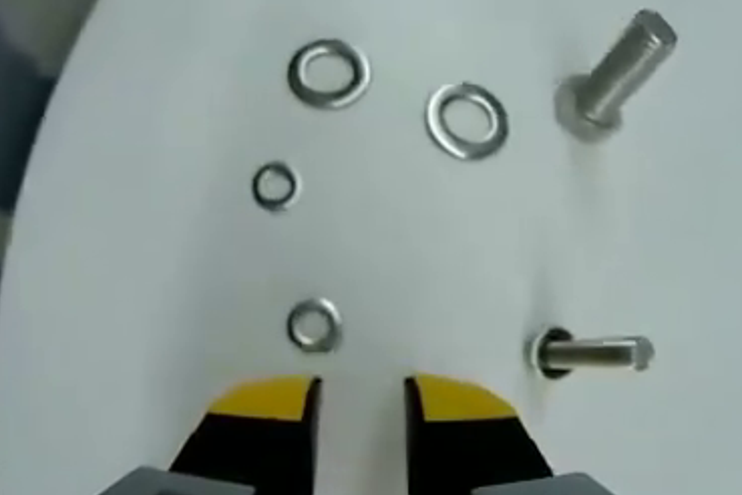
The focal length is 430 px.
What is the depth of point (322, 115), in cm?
17.2
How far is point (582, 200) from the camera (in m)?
0.161
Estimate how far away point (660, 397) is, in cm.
13.1
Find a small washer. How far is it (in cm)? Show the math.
Position in the image: (322, 49)
Edge pixels: (288, 73), (368, 73)
Size in pixels = 368 - 288 = 80 px
True size ≈ 3.5 cm
Depth = focal length × true size / size in pixels = 430 × 3.5 / 80 = 18.8 cm
